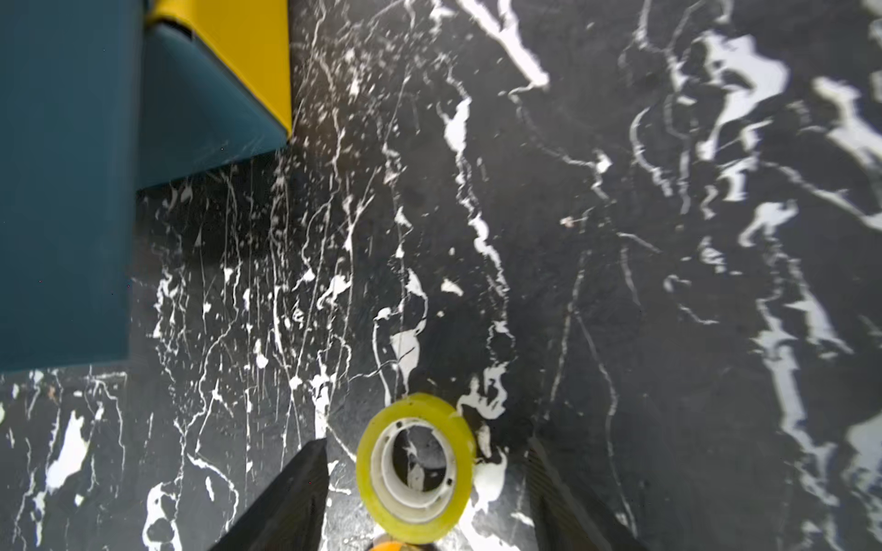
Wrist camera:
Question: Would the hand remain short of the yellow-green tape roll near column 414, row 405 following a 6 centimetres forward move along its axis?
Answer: No.

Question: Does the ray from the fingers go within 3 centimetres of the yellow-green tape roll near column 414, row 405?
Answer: Yes.

